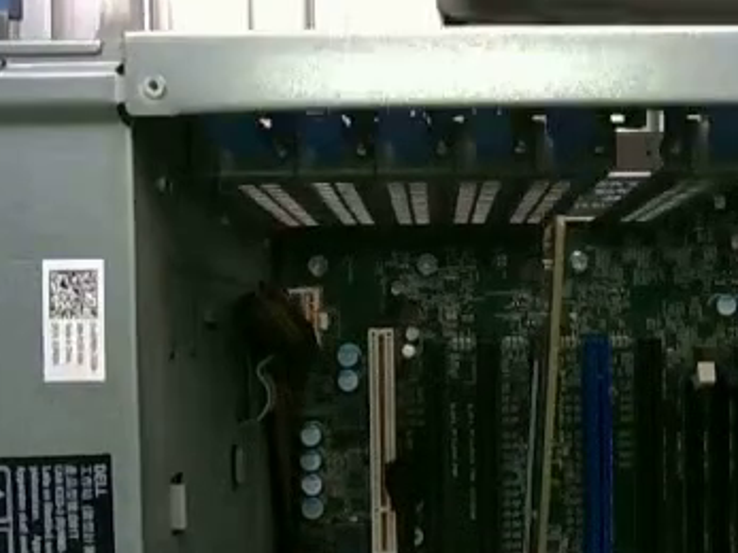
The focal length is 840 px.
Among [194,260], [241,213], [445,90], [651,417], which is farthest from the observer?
[651,417]

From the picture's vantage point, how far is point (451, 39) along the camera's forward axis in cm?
17.7

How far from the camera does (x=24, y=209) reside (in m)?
0.186

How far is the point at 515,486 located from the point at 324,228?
12.4cm

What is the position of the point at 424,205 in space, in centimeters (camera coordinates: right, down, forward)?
(1.8, -2.2, 26.9)

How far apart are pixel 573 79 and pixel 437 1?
0.624 ft

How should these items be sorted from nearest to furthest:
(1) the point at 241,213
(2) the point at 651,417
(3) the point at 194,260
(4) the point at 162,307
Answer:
(4) the point at 162,307, (3) the point at 194,260, (1) the point at 241,213, (2) the point at 651,417

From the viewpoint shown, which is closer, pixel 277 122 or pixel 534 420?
pixel 277 122

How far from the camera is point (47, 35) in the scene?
1.190ft

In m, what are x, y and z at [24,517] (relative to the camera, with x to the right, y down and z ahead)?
(-0.072, 0.051, 0.182)

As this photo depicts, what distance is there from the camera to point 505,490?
316mm

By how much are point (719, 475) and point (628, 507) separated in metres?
0.038

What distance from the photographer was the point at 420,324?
1.064 ft

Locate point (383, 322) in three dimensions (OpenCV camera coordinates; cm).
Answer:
(0.6, 1.8, 32.6)

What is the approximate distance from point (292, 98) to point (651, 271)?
19.1 cm

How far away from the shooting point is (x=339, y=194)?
25.1cm

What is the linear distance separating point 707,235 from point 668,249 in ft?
0.053

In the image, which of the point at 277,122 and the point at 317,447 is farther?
the point at 317,447

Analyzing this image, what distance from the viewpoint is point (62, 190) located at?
186 mm

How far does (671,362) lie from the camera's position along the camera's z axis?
31.4cm

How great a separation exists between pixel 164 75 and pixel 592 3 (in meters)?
0.223

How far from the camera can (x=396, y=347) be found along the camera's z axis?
1.032 ft

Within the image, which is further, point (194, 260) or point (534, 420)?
point (534, 420)
